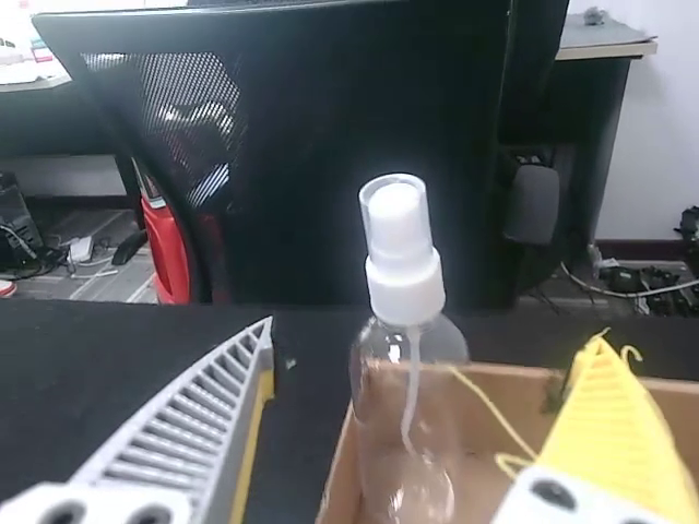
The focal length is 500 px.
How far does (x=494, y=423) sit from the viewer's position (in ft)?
0.90

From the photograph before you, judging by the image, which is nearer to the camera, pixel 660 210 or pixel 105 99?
pixel 105 99

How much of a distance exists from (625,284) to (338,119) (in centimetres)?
153.2

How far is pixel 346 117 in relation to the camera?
490 millimetres

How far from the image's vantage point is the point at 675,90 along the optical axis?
1524mm

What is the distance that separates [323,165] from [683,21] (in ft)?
4.85

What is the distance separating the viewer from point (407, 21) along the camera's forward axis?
42.3 cm

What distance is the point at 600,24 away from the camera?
1.54m

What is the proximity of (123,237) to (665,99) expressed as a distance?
1.99 metres

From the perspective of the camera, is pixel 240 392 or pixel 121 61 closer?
pixel 240 392

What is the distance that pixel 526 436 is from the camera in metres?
0.27

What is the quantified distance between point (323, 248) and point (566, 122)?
1338mm

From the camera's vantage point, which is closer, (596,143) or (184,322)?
(184,322)

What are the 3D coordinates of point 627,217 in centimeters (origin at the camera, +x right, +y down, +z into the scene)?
(103.0, -12.9, 176.5)

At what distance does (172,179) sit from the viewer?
0.66 meters

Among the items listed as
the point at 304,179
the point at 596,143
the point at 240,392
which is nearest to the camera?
the point at 240,392

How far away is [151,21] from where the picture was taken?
45.6 centimetres

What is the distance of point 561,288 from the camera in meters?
1.70

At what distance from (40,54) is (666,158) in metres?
2.11

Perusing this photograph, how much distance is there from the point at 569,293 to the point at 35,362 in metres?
1.63

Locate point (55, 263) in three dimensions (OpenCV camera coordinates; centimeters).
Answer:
(-105.5, 3.6, 187.8)

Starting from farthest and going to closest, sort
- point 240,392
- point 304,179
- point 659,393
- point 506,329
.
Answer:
point 304,179 → point 506,329 → point 659,393 → point 240,392

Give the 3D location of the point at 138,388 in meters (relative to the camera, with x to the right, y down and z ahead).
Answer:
(-0.144, 0.097, 0.363)
